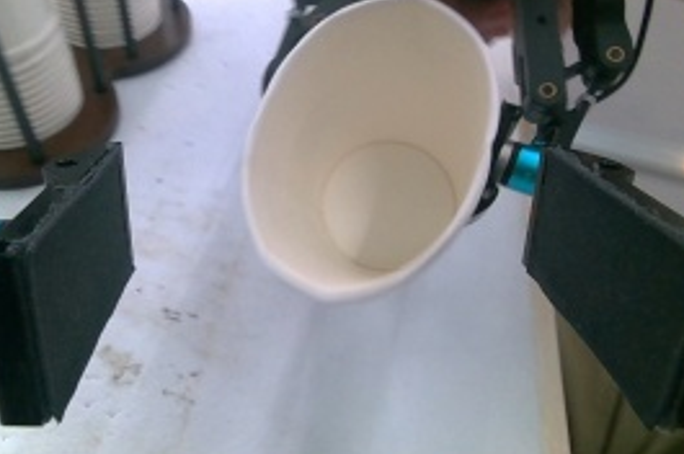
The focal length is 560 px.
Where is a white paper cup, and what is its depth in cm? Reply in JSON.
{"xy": [372, 135], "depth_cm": 17.3}
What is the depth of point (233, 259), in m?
0.28
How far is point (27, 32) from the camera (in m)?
0.27
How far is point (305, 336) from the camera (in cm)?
25.1
